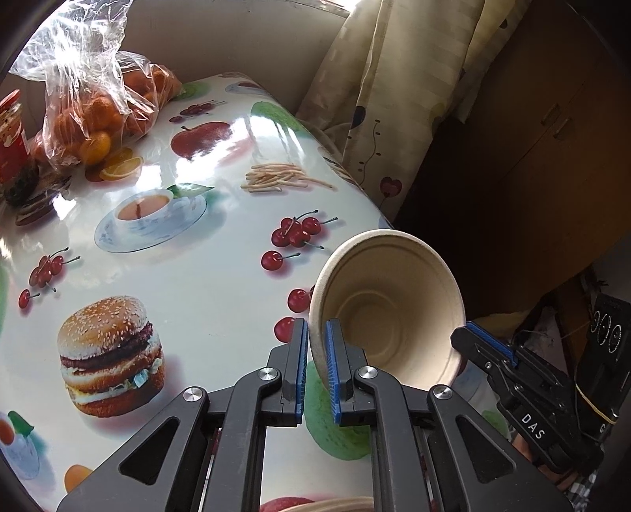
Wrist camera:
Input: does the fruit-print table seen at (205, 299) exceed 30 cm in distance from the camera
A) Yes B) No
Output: B) No
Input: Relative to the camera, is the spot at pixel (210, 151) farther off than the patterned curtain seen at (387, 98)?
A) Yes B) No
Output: B) No
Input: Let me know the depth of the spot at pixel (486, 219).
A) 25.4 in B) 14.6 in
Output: A) 25.4 in
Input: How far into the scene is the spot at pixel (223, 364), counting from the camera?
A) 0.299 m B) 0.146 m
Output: B) 0.146 m
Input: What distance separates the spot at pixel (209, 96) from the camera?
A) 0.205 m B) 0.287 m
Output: B) 0.287 m
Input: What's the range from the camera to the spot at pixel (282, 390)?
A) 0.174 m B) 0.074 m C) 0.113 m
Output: B) 0.074 m
